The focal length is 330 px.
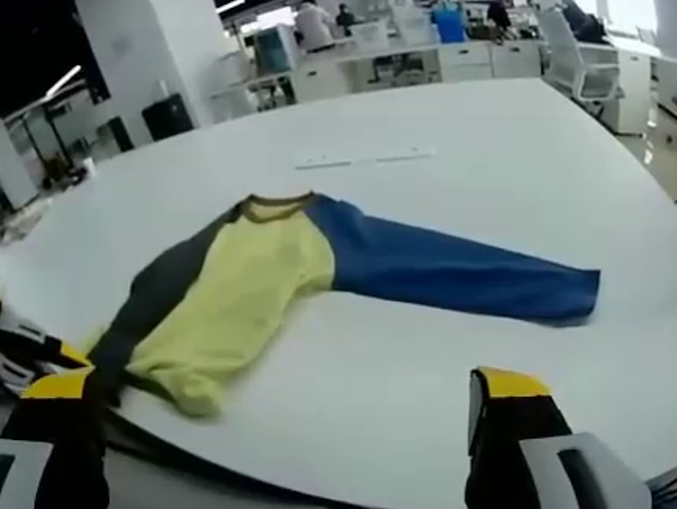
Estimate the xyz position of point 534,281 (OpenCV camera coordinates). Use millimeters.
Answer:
(214, 33, 314)

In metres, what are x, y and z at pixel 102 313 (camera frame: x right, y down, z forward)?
(-0.382, 0.106, 0.437)

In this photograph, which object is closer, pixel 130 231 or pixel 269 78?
pixel 130 231

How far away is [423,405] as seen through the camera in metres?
0.254

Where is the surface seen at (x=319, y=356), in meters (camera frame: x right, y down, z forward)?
(-0.017, 0.102, 0.318)

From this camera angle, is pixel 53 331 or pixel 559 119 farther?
pixel 559 119

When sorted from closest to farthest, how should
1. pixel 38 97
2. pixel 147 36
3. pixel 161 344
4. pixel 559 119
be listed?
pixel 161 344 → pixel 559 119 → pixel 147 36 → pixel 38 97

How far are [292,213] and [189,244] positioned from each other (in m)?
0.183

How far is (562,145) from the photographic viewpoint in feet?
1.704

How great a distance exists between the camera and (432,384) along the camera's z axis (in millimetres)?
267

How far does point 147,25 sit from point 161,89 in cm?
67.5

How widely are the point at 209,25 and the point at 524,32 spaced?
3026 millimetres

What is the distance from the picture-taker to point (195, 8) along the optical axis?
243.3cm

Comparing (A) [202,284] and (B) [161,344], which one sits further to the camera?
(A) [202,284]

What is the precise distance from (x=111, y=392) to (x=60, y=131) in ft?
22.346

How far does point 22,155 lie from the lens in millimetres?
3926

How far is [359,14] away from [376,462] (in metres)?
6.859

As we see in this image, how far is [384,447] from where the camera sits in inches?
9.15

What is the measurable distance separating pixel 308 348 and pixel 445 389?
0.143m

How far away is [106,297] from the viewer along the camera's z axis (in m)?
0.468

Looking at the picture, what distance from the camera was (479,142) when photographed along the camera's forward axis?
0.600 m

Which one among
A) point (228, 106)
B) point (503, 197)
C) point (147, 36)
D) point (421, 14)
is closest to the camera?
point (503, 197)

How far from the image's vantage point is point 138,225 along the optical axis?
671 mm
